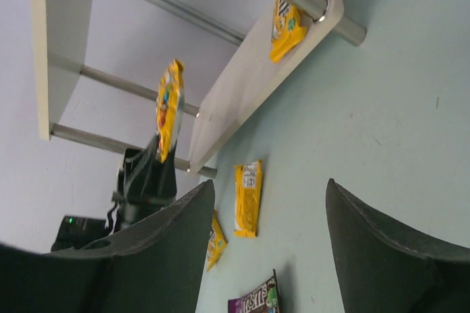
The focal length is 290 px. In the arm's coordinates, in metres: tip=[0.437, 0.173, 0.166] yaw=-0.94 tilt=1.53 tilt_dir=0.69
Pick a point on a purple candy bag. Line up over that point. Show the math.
Purple candy bag: pixel (256, 303)
Where the gripper would land: (439, 240)
Gap right in the picture ≈ -0.244 m
Gap up in the picture ≈ -0.016 m
Picture right, in the arm's axes = (cos(yaw), sin(yaw)) = (cos(-0.94), sin(-0.94)) = (0.590, -0.808)
Picture up, in the arm's axes = (-sin(yaw), cos(yaw)) = (0.808, 0.590)
Move = gap right · picture right + gap up · picture up = -0.244 · (0.590, -0.808) + (-0.016) · (0.808, 0.590) = (-0.157, 0.188) m
Target = tip + move = (0.437, 0.173) + (-0.157, 0.188) = (0.280, 0.361) m
Length of the move = √((-0.157)² + 0.188²) = 0.245 m
Lined up already (within 0.02 m)? 0.245 ≥ 0.02, so no
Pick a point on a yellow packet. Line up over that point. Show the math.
Yellow packet: pixel (249, 171)
Where the gripper would land: (439, 240)
Gap right in the picture ≈ -0.248 m
Gap up in the picture ≈ 0.179 m
Picture right, in the arm's axes = (cos(yaw), sin(yaw)) = (cos(-0.94), sin(-0.94)) = (0.590, -0.808)
Picture up, in the arm's axes = (-sin(yaw), cos(yaw)) = (0.808, 0.590)
Move = gap right · picture right + gap up · picture up = -0.248 · (0.590, -0.808) + 0.179 · (0.808, 0.590) = (-0.002, 0.306) m
Target = tip + move = (0.437, 0.173) + (-0.002, 0.306) = (0.435, 0.479) m
Length of the move = √((-0.002)² + 0.306²) = 0.306 m
Lined up already (within 0.02 m)? 0.306 ≥ 0.02, so no
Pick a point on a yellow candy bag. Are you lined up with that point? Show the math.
Yellow candy bag: pixel (171, 86)
Where the gripper would land: (439, 240)
Gap right in the picture ≈ -0.157 m
Gap up in the picture ≈ 0.197 m
Picture right, in the arm's axes = (cos(yaw), sin(yaw)) = (cos(-0.94), sin(-0.94)) = (0.590, -0.808)
Picture up, in the arm's axes = (-sin(yaw), cos(yaw)) = (0.808, 0.590)
Move = gap right · picture right + gap up · picture up = -0.157 · (0.590, -0.808) + 0.197 · (0.808, 0.590) = (0.067, 0.243) m
Target = tip + move = (0.437, 0.173) + (0.067, 0.243) = (0.504, 0.416) m
Length of the move = √(0.067² + 0.243²) = 0.252 m
Lined up (within 0.02 m)? 0.252 ≥ 0.02, so no
